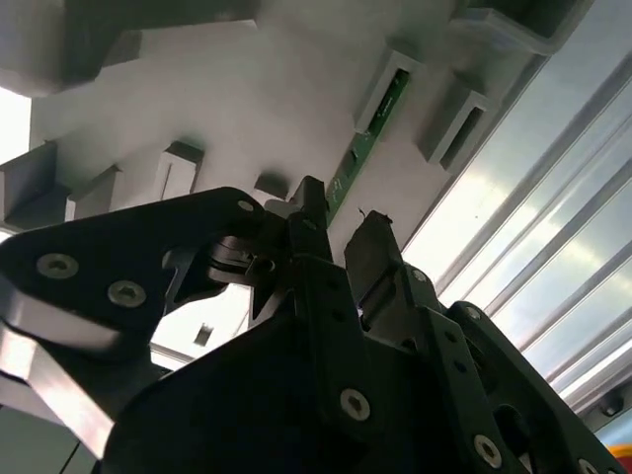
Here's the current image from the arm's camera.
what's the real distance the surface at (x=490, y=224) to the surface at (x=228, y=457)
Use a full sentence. The distance separating the surface at (x=490, y=224) and the surface at (x=228, y=457) is roughly 20.4 centimeters.
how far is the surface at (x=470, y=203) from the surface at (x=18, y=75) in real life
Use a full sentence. The distance from the surface at (x=18, y=75) to the surface at (x=470, y=203) is 20.7 centimeters.
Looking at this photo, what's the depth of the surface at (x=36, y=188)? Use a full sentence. Relative to the camera, the surface at (x=36, y=188) sits at a depth of 19.9 centimeters.
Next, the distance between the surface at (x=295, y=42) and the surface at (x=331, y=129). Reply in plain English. Straight-line distance, the surface at (x=295, y=42) to the surface at (x=331, y=129): 4.2 centimeters.
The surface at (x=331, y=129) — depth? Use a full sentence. The range from the camera to the surface at (x=331, y=129) is 19.1 centimeters.
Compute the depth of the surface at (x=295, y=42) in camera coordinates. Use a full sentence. In camera coordinates, the surface at (x=295, y=42) has a depth of 17.2 centimeters.
